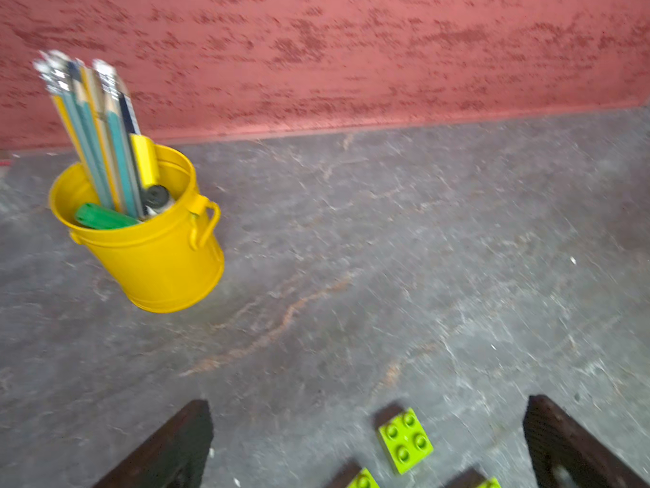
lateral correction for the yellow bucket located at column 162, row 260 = 0.166 m left
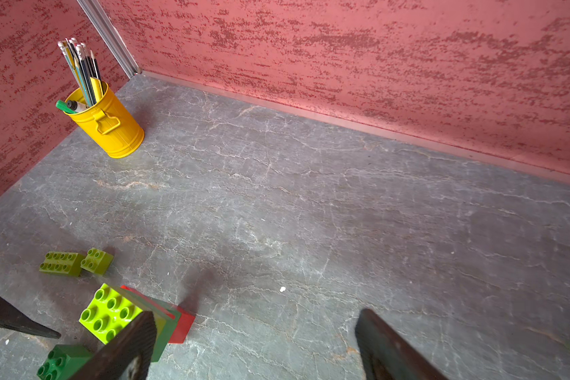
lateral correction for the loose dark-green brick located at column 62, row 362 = 0.227 m left
